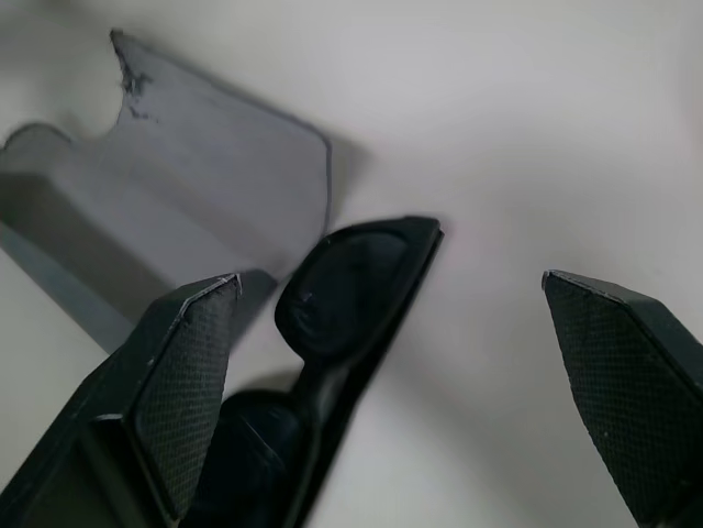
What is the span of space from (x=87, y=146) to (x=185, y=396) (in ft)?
0.755

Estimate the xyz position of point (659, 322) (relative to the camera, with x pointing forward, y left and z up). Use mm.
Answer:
(68, -49, -9)

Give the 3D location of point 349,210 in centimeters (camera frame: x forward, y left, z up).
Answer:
(19.3, -0.1, 2.3)

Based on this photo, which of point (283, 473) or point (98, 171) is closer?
point (283, 473)

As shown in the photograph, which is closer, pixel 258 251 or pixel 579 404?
pixel 579 404

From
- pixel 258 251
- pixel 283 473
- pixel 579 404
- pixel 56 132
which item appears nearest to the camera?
pixel 579 404

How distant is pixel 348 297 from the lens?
0.573ft

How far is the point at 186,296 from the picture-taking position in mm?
78

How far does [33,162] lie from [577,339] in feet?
0.941

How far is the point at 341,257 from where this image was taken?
18.3 centimetres

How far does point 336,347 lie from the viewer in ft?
0.546

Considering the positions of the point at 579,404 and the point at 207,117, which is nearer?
the point at 579,404

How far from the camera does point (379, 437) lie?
0.150 metres

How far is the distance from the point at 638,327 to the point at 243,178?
7.17 inches

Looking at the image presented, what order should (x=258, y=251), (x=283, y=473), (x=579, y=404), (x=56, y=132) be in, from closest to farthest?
1. (x=579, y=404)
2. (x=283, y=473)
3. (x=258, y=251)
4. (x=56, y=132)

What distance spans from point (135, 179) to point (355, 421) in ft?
0.554

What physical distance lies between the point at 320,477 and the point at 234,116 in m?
0.180

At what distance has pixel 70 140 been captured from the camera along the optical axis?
0.248m

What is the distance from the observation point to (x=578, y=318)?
0.279 ft

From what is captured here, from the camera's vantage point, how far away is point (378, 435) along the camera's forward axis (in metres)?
0.150

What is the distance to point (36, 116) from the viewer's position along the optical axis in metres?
0.261

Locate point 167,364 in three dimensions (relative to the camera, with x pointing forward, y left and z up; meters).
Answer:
(0.065, 0.027, -0.015)

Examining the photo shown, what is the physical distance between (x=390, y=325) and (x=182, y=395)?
10.8cm
